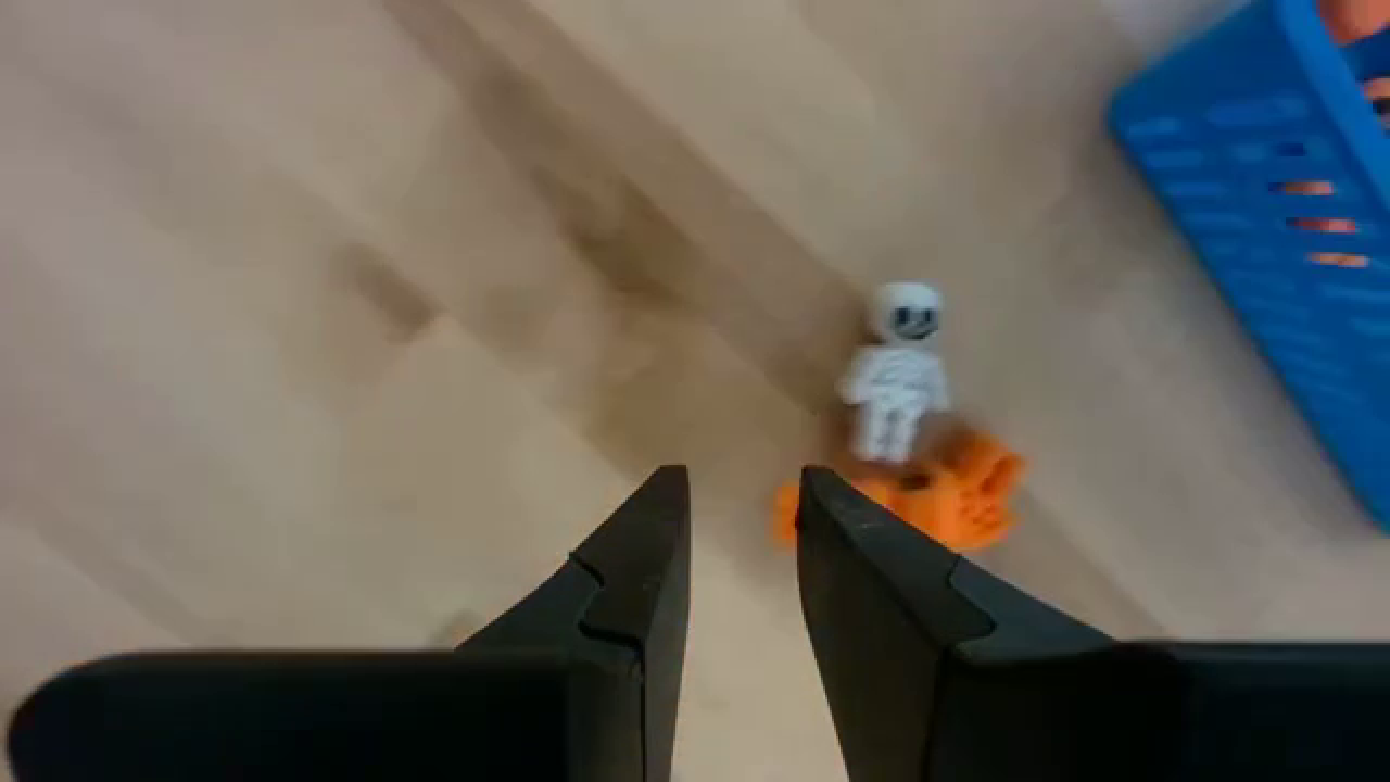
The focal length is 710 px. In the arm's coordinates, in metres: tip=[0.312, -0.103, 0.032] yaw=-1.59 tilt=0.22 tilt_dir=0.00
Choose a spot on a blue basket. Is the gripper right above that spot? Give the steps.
Blue basket: at (1282, 218)
Spot straight below the gripper: (742, 450)
Error right in the image: about 0.085 m
Error up in the image: about 0.045 m
Image right, in the arm's axes = (cos(yaw), sin(yaw)) = (cos(-1.59), sin(-1.59)) = (-0.019, -1.000)
Image up, in the arm's axes = (-sin(yaw), cos(yaw)) = (1.000, -0.019)
Move = error right * image right + error up * image up = 0.085 * (-0.019, -1.000) + 0.045 * (1.000, -0.019) = (0.043, -0.086) m
Goal = tip + move = (0.312, -0.103) + (0.043, -0.086) = (0.355, -0.189) m
Length of the move = sqrt(0.043^2 + (-0.086)^2) = 0.096 m
Lined up (within 0.02 m)? 0.096 >= 0.02, so no
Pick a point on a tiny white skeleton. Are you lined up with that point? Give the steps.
Tiny white skeleton: at (891, 374)
Spot straight below the gripper: (742, 450)
Error right in the image: about 0.028 m
Error up in the image: about 0.017 m
Image right, in the arm's axes = (cos(yaw), sin(yaw)) = (cos(-1.59), sin(-1.59)) = (-0.019, -1.000)
Image up, in the arm's axes = (-sin(yaw), cos(yaw)) = (1.000, -0.019)
Move = error right * image right + error up * image up = 0.028 * (-0.019, -1.000) + 0.017 * (1.000, -0.019) = (0.016, -0.028) m
Goal = tip + move = (0.312, -0.103) + (0.016, -0.028) = (0.328, -0.131) m
Length of the move = sqrt(0.016^2 + (-0.028)^2) = 0.032 m
Lined up (within 0.02 m)? 0.032 >= 0.02, so no
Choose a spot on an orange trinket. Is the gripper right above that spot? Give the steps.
Orange trinket: at (954, 489)
Spot straight below the gripper: (742, 450)
Error right in the image: about 0.040 m
Error up in the image: about -0.005 m
Image right, in the arm's axes = (cos(yaw), sin(yaw)) = (cos(-1.59), sin(-1.59)) = (-0.019, -1.000)
Image up, in the arm's axes = (-sin(yaw), cos(yaw)) = (1.000, -0.019)
Move = error right * image right + error up * image up = 0.040 * (-0.019, -1.000) + (-0.005) * (1.000, -0.019) = (-0.006, -0.040) m
Goal = tip + move = (0.312, -0.103) + (-0.006, -0.040) = (0.306, -0.143) m
Length of the move = sqrt((-0.006)^2 + (-0.040)^2) = 0.040 m
Lined up (within 0.02 m)? 0.040 >= 0.02, so no
